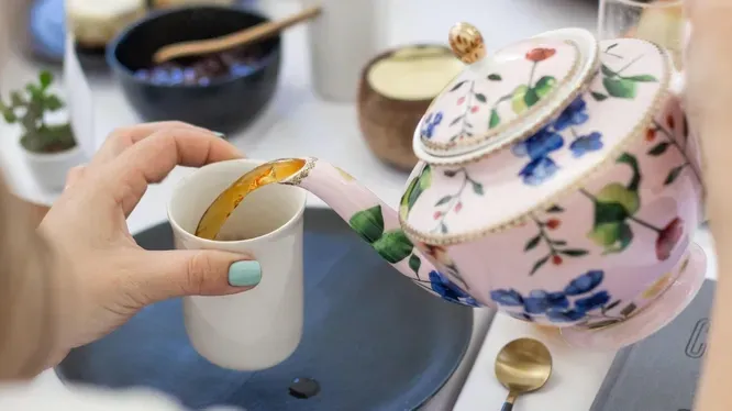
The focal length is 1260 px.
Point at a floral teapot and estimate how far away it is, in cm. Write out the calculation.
Location: (546, 188)
Opposite edges: (283, 181), (701, 188)
Apparent size = sqrt((701 - 283)**2 + (188 - 181)**2) = 418 px
Physical size ~ 20.6 cm
Distance = focal length * physical size / apparent size = 1260 * 20.6 / 418 = 62.1 cm
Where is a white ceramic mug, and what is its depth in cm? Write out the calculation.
Location: (278, 258)
Opposite edges: (232, 162), (256, 368)
Apparent size = sqrt((256 - 232)**2 + (368 - 162)**2) = 207 px
Physical size ~ 12.0 cm
Distance = focal length * physical size / apparent size = 1260 * 12.0 / 207 = 73.0 cm
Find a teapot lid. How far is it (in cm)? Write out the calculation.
Location: (503, 91)
Opposite edges: (413, 144), (594, 39)
Apparent size = sqrt((594 - 413)**2 + (144 - 39)**2) = 209 px
Physical size ~ 10.3 cm
Distance = focal length * physical size / apparent size = 1260 * 10.3 / 209 = 62.1 cm
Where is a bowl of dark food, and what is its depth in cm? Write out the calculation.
Location: (199, 76)
Opposite edges: (107, 58), (276, 78)
Apparent size = sqrt((276 - 107)**2 + (78 - 58)**2) = 170 px
Physical size ~ 12.9 cm
Distance = focal length * physical size / apparent size = 1260 * 12.9 / 170 = 95.6 cm
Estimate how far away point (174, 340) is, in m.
0.785
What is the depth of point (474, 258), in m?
0.625
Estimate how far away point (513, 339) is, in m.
0.762
